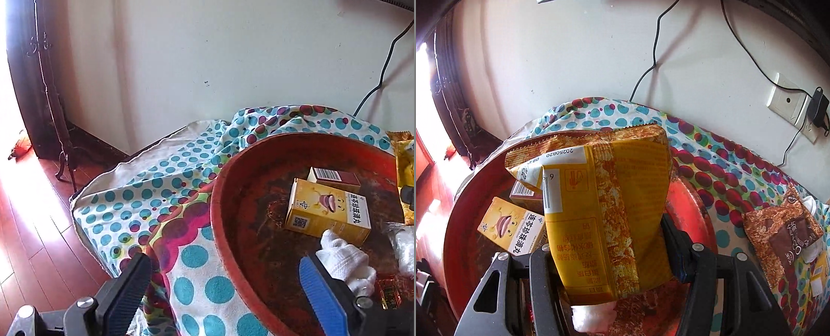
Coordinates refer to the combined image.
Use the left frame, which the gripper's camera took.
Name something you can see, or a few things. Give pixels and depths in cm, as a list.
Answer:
- polka-dot cloth (154, 187): 49.5 cm
- rolled white sock (344, 262): 14.2 cm

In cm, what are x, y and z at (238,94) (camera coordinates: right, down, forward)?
(9.0, -21.8, 64.6)

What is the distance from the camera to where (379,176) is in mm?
291

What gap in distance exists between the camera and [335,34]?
1.293 feet

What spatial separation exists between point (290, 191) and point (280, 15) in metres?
0.45

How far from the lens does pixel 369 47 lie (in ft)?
1.16

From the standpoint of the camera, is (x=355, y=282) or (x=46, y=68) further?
(x=46, y=68)

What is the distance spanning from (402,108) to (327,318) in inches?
20.43

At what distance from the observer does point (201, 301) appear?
16.4cm

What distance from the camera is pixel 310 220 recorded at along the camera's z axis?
198 millimetres

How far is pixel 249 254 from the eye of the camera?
0.20 m

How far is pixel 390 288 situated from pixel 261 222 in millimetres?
148

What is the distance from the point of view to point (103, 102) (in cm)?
123.0

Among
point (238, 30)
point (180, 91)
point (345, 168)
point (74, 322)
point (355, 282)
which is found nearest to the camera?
point (74, 322)

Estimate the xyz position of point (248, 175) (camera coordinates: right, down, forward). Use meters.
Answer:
(0.051, 0.009, 0.280)

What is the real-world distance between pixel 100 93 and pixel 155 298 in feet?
4.18

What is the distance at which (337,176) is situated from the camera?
240 millimetres

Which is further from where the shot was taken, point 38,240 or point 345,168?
point 38,240
